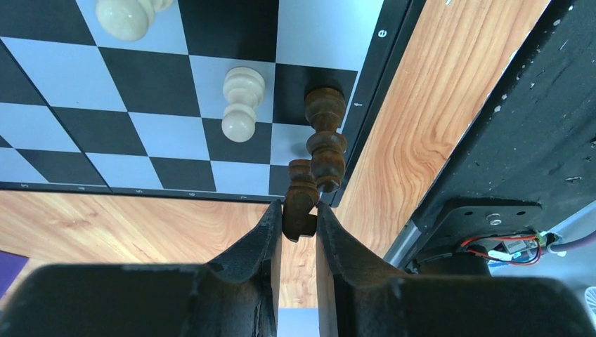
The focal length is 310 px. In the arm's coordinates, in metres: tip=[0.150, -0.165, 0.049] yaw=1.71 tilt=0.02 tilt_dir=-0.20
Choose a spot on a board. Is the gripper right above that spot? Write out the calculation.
Board: pixel (112, 103)
Going straight down, the gripper lands at: (301, 163)
Gap right in the picture ≈ -0.080 m
Gap up in the picture ≈ 0.044 m
Picture right, in the arm's axes = (cos(yaw), sin(yaw)) = (cos(1.71), sin(1.71)) = (-0.139, 0.990)
Picture up, in the arm's axes = (-sin(yaw), cos(yaw)) = (-0.990, -0.139)
Move = gap right * picture right + gap up * picture up = -0.080 * (-0.139, 0.990) + 0.044 * (-0.990, -0.139) = (-0.032, -0.085) m
Target = tip + move = (0.150, -0.165) + (-0.032, -0.085) = (0.118, -0.250) m
Length of the move = sqrt((-0.032)^2 + (-0.085)^2) = 0.091 m
Lined up (within 0.02 m)? 0.091 >= 0.02, so no
